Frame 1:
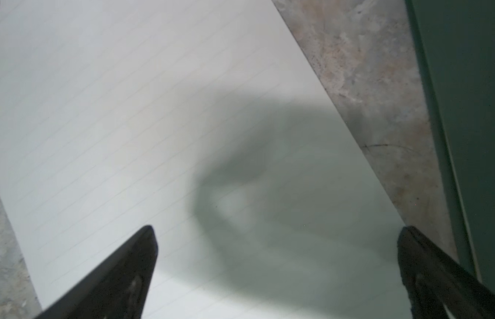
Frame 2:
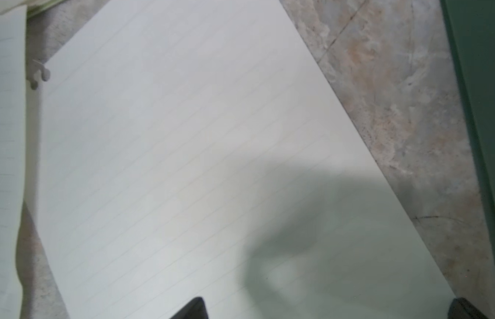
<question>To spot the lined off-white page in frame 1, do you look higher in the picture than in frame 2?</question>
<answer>yes</answer>
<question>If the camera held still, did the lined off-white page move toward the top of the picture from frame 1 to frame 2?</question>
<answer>no</answer>
